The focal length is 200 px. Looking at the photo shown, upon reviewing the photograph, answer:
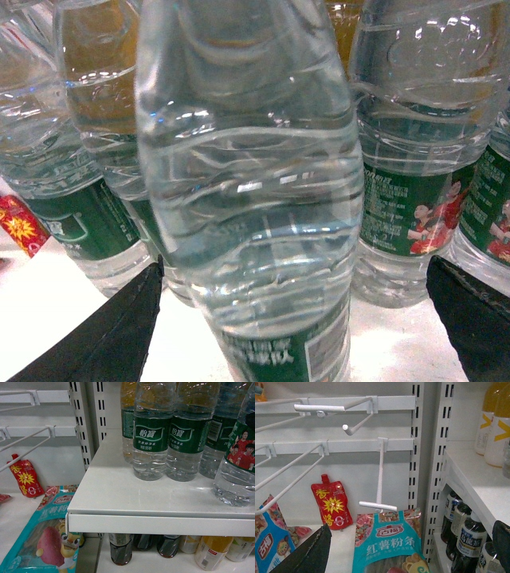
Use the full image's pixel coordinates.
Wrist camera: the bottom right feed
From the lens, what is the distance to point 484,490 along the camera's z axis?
0.331m

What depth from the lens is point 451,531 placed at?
0.537m

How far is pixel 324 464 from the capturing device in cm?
54.2

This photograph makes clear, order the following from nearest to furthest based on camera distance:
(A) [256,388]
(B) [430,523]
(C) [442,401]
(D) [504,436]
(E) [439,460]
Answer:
1. (D) [504,436]
2. (A) [256,388]
3. (C) [442,401]
4. (E) [439,460]
5. (B) [430,523]

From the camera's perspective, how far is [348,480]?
22.35 inches

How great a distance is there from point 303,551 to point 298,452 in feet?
1.516

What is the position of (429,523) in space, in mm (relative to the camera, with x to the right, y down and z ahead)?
(160, 156, 655)

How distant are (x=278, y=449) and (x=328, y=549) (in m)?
0.466

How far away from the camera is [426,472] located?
0.595 m

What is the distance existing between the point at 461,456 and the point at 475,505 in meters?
0.179

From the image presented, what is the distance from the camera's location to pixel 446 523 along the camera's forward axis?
0.585 m

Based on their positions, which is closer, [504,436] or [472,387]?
[504,436]

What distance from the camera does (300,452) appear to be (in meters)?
0.496

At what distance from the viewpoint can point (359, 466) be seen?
0.548 meters

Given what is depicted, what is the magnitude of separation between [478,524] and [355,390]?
402 millimetres

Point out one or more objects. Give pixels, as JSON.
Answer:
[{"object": "peg hooks", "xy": [329, 409]}]

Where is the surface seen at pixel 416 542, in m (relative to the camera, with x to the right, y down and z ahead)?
(0.086, 0.166, 0.495)

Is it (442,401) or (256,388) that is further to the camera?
(442,401)
